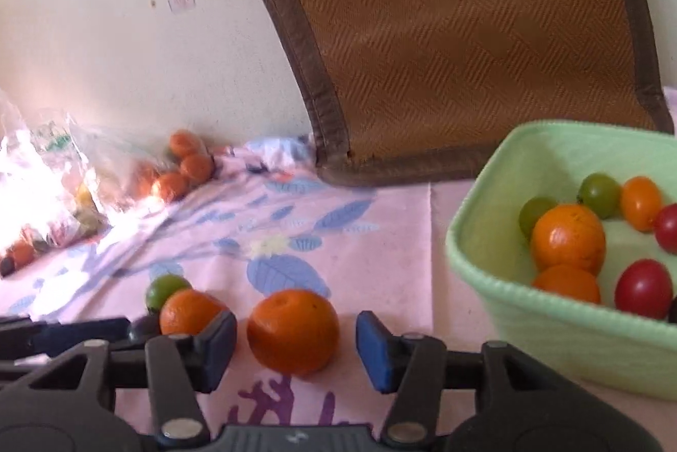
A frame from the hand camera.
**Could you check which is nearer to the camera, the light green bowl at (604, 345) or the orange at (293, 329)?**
light green bowl

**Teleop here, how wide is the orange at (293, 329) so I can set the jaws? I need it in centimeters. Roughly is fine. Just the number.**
4

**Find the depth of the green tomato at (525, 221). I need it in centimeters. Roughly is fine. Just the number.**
17

